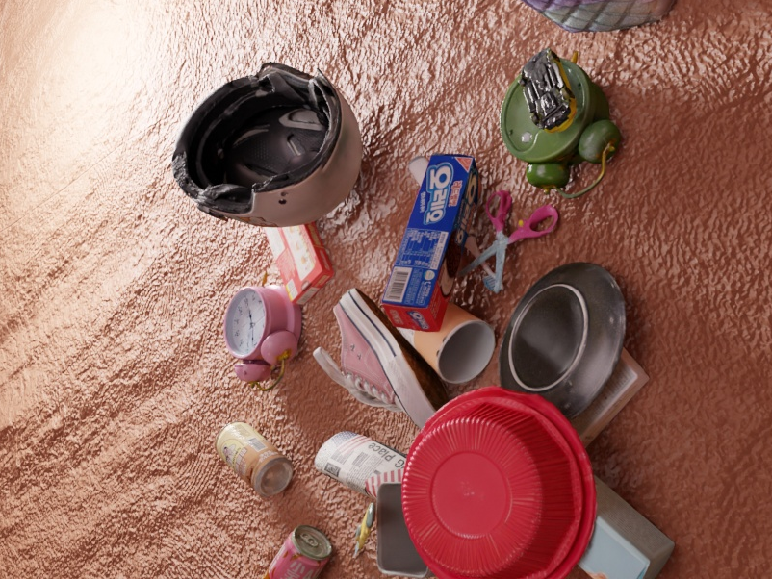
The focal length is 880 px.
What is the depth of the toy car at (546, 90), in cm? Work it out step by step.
Edge pixels: (534, 55), (561, 127)
Real size across the line of sight ≈ 8.0 cm
Size in the image = √((561 − 534)² + (127 − 55)²) = 77 px
Distance = focal length × real size / size in the image = 880 × 8.0 / 77 = 91.4 cm
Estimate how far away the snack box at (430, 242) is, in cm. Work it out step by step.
Edge pixels: (451, 153), (411, 330)
Real size across the line of sight ≈ 20.2 cm
Size in the image = √((451 − 411)² + (330 − 153)²) = 181 px
Distance = focal length × real size / size in the image = 880 × 20.2 / 181 = 98.2 cm
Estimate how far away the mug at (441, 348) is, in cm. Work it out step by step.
Edge pixels: (398, 326), (450, 384)
Real size across the line of sight ≈ 8.9 cm
Size in the image = √((450 − 398)² + (384 − 326)²) = 78 px
Distance = focal length × real size / size in the image = 880 × 8.9 / 78 = 100.4 cm
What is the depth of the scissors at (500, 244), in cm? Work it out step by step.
Edge pixels: (498, 190), (467, 274)
Real size across the line of sight ≈ 10.1 cm
Size in the image = √((498 − 467)² + (274 − 190)²) = 90 px
Distance = focal length × real size / size in the image = 880 × 10.1 / 90 = 98.8 cm
